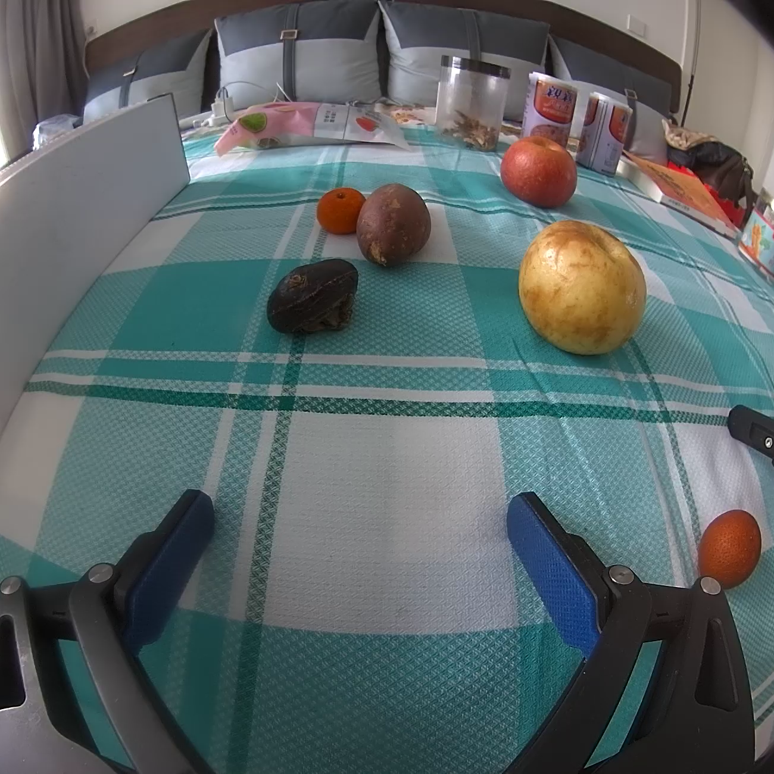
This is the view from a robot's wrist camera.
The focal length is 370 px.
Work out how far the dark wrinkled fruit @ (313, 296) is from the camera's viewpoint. 14.0 cm.
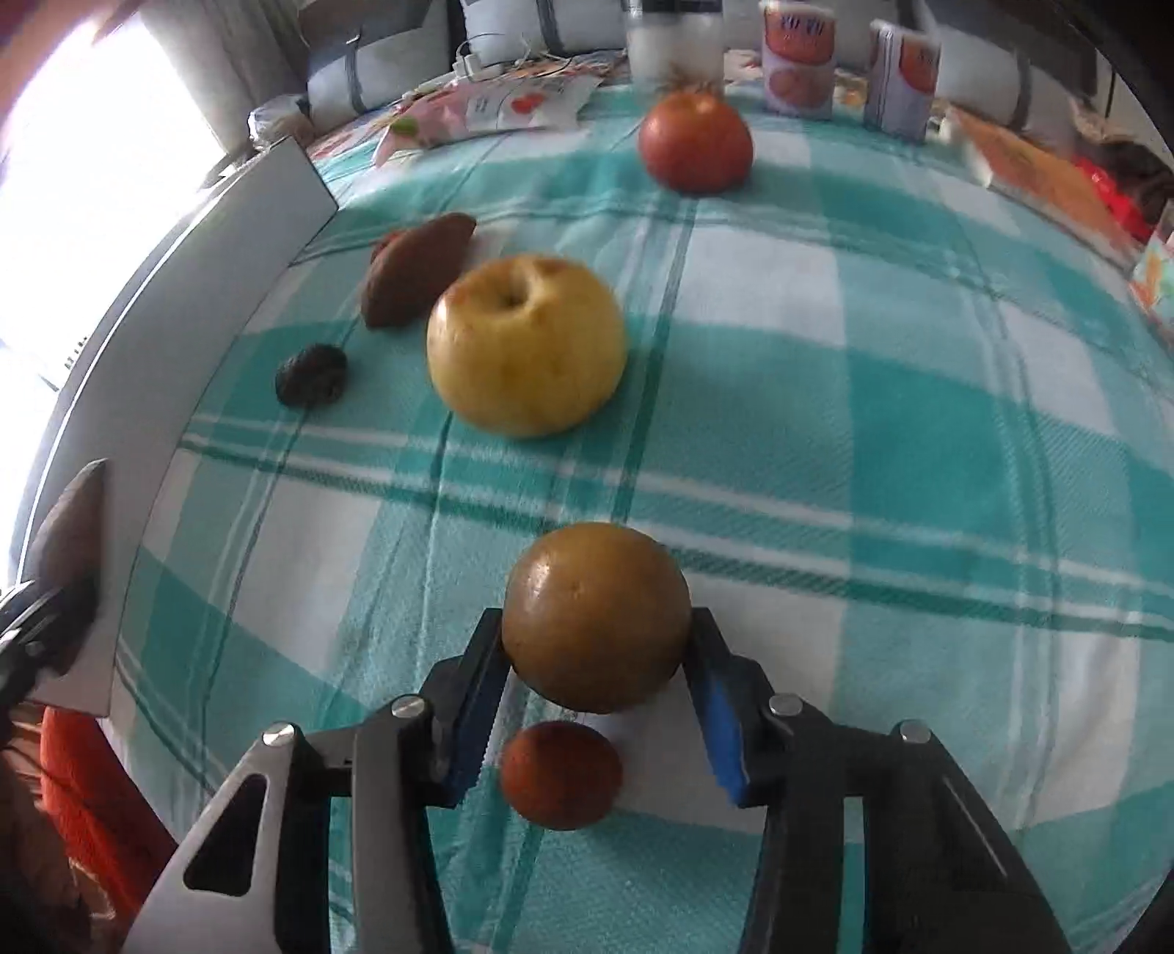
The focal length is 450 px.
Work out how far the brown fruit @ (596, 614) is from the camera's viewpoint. 9.1 cm.
